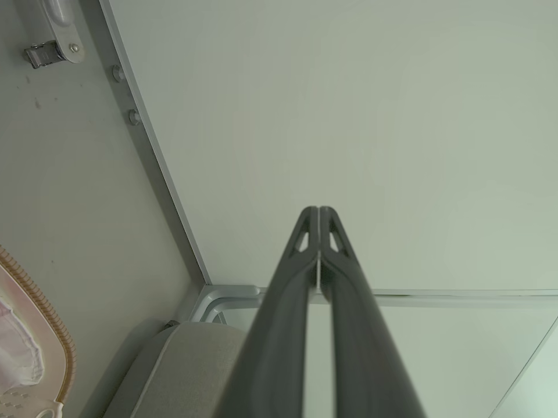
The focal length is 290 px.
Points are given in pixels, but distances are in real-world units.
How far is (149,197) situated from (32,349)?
452 millimetres

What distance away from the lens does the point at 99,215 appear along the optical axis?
63.8 cm

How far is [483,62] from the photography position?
1.485 feet

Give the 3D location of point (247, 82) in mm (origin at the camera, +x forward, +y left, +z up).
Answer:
(577, 62, 261)

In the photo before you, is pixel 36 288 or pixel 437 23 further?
pixel 437 23

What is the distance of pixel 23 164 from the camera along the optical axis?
1.589 feet

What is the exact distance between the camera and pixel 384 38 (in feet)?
1.557

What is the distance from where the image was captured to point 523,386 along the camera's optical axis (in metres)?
0.978

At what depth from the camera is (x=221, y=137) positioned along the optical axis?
25.93 inches

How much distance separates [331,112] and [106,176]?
1.671ft

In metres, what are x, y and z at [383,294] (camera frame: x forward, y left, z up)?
(0.842, -0.320, -0.261)

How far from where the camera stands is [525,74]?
1.456 feet

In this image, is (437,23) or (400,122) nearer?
(437,23)

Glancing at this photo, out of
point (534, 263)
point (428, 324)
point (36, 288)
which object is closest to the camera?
point (36, 288)

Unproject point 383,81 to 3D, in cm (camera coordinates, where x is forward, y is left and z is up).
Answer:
(51.4, -20.0, 24.6)

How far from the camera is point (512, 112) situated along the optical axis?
0.483 metres

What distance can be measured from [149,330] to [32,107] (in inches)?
22.72

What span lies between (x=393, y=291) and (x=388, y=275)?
0.232 ft

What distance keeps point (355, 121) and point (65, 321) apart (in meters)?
0.680

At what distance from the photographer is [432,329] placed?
2.856 ft

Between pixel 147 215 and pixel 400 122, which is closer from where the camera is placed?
pixel 400 122

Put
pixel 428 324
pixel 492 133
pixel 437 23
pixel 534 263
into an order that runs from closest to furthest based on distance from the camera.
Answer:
1. pixel 437 23
2. pixel 492 133
3. pixel 534 263
4. pixel 428 324

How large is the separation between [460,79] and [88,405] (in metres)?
0.968
